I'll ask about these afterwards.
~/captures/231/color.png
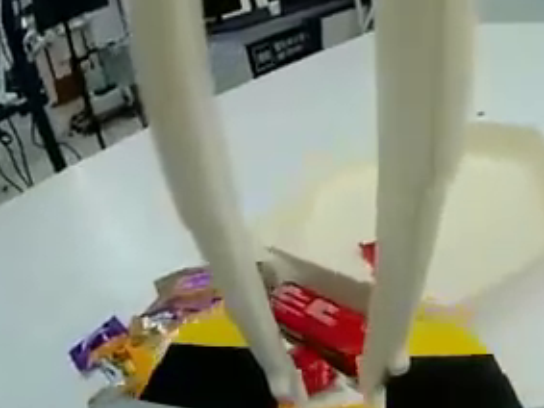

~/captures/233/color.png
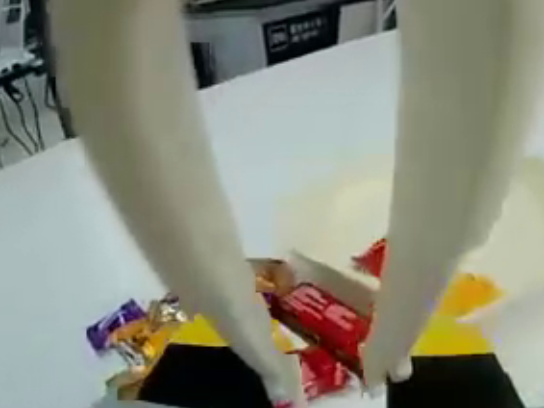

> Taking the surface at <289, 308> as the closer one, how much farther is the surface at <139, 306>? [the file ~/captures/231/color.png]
53 millimetres.
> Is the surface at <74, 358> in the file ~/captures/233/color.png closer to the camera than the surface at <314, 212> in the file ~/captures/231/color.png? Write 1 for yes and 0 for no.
1
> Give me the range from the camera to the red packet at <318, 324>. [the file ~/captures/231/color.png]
202 millimetres.
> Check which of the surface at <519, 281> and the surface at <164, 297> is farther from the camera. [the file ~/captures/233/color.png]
The surface at <164, 297>.
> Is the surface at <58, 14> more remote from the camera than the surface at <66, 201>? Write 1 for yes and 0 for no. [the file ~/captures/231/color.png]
1
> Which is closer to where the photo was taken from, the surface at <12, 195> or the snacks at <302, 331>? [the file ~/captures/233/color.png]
The snacks at <302, 331>.
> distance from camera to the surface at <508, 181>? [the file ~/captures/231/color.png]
261 millimetres.
